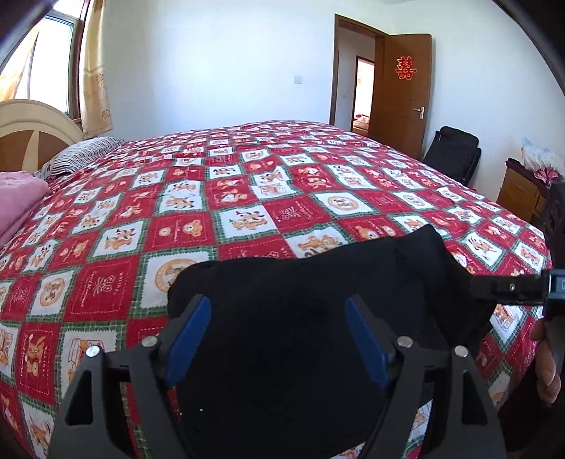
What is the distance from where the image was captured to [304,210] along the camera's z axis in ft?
1.11

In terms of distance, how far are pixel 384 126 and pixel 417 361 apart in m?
3.17

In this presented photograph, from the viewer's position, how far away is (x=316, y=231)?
0.955ft

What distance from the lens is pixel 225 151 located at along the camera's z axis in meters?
0.65

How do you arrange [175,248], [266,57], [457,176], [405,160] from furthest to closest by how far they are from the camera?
[266,57] > [457,176] > [405,160] > [175,248]

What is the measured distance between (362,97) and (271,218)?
4931mm

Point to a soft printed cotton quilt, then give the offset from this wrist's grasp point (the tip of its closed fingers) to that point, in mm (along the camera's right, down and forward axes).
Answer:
(247, 184), offset (-58, -150, 298)

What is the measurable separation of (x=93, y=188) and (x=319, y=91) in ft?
8.20

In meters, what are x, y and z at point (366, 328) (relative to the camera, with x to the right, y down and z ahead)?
(0.038, 0.037, 0.081)

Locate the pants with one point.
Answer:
(311, 282)

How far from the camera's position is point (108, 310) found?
0.519 ft

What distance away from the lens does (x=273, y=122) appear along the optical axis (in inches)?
53.80

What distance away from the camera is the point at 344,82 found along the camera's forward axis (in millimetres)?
3355

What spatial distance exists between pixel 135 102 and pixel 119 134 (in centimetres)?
39.1

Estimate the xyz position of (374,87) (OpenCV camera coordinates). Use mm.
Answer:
(1417, -2191, 2282)

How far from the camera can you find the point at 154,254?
0.760 feet

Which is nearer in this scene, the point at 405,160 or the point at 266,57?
the point at 405,160

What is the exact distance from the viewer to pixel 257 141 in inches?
31.24

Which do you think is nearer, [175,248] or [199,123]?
[175,248]
